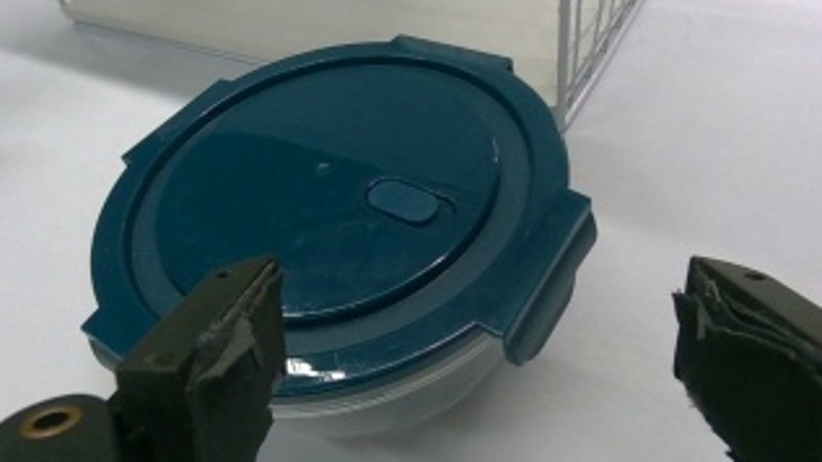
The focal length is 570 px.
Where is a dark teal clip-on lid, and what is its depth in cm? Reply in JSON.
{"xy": [366, 162], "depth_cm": 17.8}
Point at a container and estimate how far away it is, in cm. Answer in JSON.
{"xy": [538, 6], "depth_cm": 32.5}
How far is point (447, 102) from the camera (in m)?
0.191
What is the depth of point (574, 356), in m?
0.202
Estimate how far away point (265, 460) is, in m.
0.195
